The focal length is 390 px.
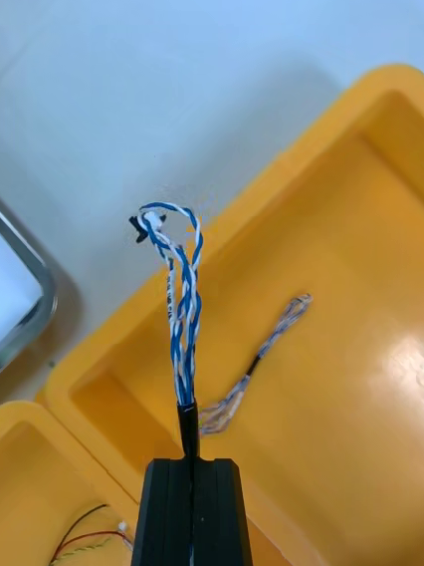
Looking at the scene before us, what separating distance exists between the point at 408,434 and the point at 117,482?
222 mm

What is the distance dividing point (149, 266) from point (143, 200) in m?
0.052

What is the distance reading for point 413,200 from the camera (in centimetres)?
29.5

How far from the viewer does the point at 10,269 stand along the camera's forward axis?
309 millimetres

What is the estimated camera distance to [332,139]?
9.15 inches

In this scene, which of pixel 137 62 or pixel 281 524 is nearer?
pixel 137 62

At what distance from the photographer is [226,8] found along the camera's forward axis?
0.946ft

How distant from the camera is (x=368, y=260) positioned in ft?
0.985

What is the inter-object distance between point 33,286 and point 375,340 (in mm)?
270

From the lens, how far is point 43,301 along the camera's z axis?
28.7 centimetres

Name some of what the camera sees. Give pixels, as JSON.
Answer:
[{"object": "spare twisted cable", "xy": [255, 364]}]

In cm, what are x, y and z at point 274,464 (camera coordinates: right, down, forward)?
(5.0, 14.6, 31.8)

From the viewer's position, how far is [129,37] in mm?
293

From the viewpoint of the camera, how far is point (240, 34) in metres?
0.290

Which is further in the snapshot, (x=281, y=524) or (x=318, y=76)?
(x=281, y=524)

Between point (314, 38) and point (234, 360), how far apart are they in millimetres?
248

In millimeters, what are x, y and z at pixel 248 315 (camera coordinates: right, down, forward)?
(28, 25, 308)
